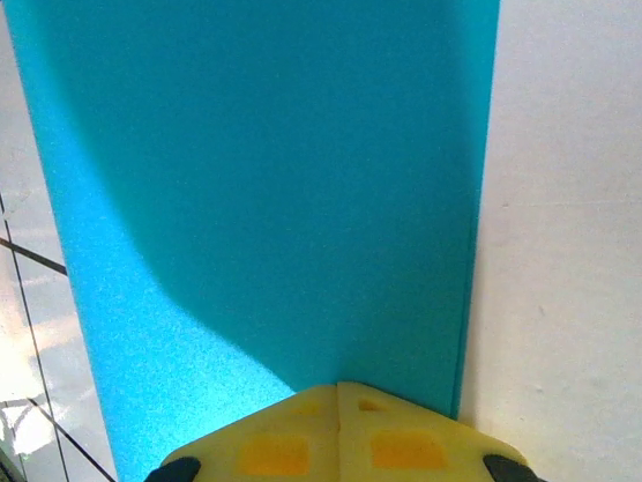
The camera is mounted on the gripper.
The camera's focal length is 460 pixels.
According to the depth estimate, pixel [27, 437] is 30.1 cm from the camera.
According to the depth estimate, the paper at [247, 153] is 8.9 cm from the camera.
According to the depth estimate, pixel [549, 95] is 5.6 cm from the camera.
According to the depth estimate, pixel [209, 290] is 11.1 cm from the camera.
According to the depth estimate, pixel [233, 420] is 12.0 cm from the camera.
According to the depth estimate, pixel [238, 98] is 8.7 cm from the camera.
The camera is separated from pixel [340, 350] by 8.8 cm.
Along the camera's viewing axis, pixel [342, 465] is 6.1 cm out.
